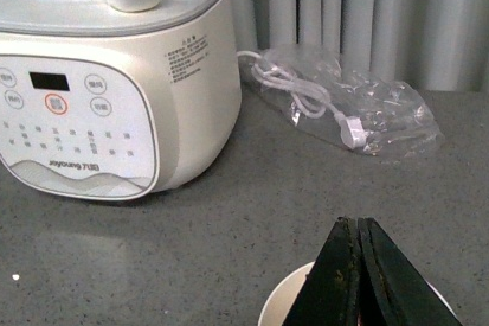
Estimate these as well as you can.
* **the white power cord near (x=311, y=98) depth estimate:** 55.2 centimeters
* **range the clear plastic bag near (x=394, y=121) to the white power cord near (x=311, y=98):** 10.4 centimeters
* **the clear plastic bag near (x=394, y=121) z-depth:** 50.2 centimeters
